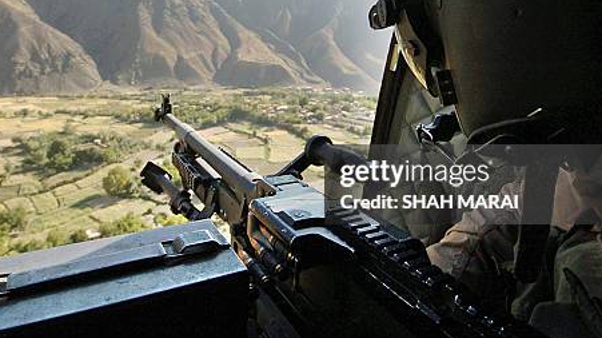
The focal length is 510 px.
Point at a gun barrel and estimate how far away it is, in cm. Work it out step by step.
Position in the image: (214, 156)
Opposite edges: (163, 115), (254, 189)
Size in the image = √((254 - 163)² + (189 - 115)²) = 117 px
Real size ≈ 25.0 cm
Depth = focal length × real size / size in the image = 510 × 25.0 / 117 = 109.0 cm
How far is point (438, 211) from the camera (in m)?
1.322
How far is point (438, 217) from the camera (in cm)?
131.2
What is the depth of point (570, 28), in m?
0.596
